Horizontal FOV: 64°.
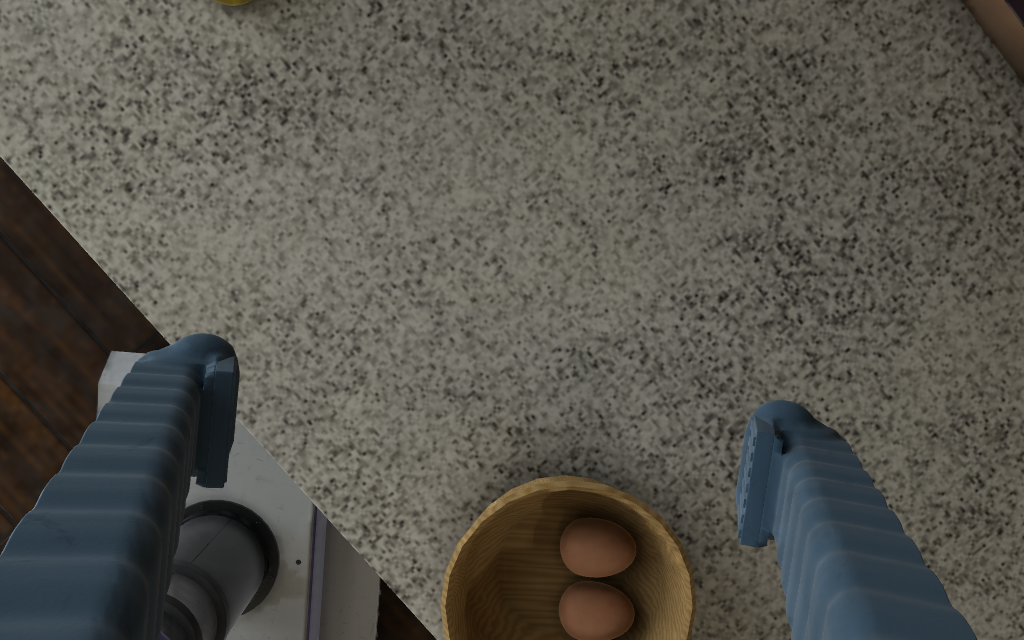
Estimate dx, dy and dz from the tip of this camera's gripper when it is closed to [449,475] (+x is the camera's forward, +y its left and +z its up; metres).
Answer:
(0.332, 0.041, -0.080)

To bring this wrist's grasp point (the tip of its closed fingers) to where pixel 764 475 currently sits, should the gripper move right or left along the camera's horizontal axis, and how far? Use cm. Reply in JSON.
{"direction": "right", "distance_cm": 8.9}

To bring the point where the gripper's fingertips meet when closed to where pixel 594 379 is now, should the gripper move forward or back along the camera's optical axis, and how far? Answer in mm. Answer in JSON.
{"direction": "forward", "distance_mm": 328}

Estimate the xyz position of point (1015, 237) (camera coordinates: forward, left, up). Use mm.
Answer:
(626, -386, 63)

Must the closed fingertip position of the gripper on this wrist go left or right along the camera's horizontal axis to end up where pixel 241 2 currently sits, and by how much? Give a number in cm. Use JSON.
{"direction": "left", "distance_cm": 18.7}

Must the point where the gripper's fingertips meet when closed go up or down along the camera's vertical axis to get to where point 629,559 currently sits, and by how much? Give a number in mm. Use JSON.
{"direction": "down", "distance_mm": 135}

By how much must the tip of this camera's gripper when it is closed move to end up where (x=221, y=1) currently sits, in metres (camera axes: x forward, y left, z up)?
(0.284, 0.200, 0.269)

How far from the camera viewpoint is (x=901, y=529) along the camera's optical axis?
0.608 feet

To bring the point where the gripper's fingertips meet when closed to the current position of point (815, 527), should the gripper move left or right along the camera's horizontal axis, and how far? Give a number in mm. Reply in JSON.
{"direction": "right", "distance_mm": 76}

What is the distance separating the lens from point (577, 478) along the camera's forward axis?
23.18 inches

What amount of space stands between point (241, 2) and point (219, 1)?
1.5cm

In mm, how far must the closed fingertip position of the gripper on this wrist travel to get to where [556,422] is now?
335

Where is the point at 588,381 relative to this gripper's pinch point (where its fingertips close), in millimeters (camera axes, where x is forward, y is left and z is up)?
(328, -66, -7)

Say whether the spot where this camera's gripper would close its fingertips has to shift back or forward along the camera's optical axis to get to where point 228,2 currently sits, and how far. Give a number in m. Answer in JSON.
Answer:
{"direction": "forward", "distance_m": 0.283}

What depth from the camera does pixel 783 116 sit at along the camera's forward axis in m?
0.612

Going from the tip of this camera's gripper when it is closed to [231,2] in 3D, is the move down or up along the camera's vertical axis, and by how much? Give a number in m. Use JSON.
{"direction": "up", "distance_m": 0.268}

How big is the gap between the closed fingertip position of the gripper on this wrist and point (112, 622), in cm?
19.9

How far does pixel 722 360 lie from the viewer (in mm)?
629
